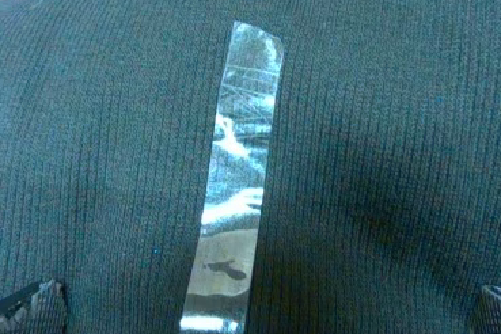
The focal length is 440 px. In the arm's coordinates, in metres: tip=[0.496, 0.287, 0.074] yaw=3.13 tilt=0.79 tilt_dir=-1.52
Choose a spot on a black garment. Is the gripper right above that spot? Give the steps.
Black garment: pixel (486, 158)
Spot straight below the gripper: (269, 310)
Gap right in the image ~ 0.052 m
Gap up in the image ~ 0.034 m
Image right, in the arm's axes = (cos(yaw), sin(yaw)) = (cos(3.13), sin(3.13)) = (-1.000, 0.012)
Image up, in the arm's axes = (-sin(yaw), cos(yaw)) = (-0.012, -1.000)
Move = gap right * image right + gap up * image up = 0.052 * (-1.000, 0.012) + 0.034 * (-0.012, -1.000) = (-0.052, -0.033) m
Goal = tip + move = (0.496, 0.287) + (-0.052, -0.033) = (0.444, 0.254) m
Distance to move = sqrt((-0.052)**2 + (-0.033)**2) = 0.062 m
Lined up (within 0.02 m)? 0.062 >= 0.02, so no
